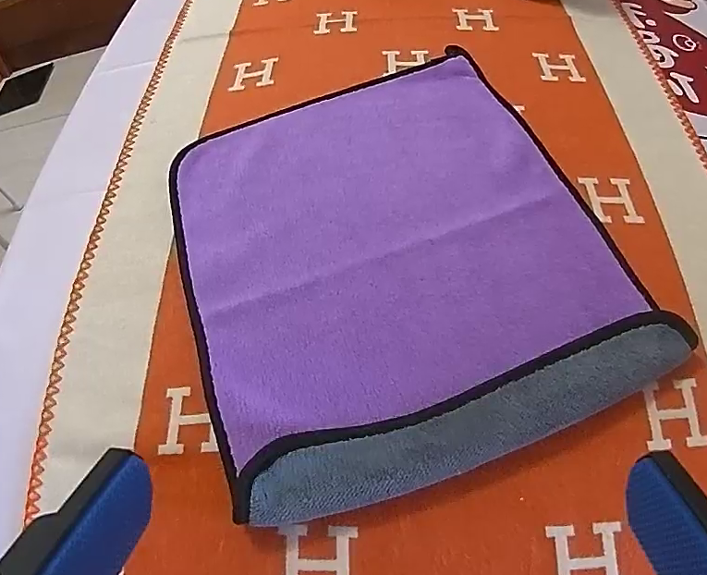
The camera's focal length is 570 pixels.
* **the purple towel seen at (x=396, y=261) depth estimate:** 38.4 cm.
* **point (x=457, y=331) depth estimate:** 35.0 cm.
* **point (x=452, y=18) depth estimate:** 55.7 cm.
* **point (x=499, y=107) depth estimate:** 45.8 cm.
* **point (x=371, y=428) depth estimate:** 31.4 cm.
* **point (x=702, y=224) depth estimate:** 38.0 cm.
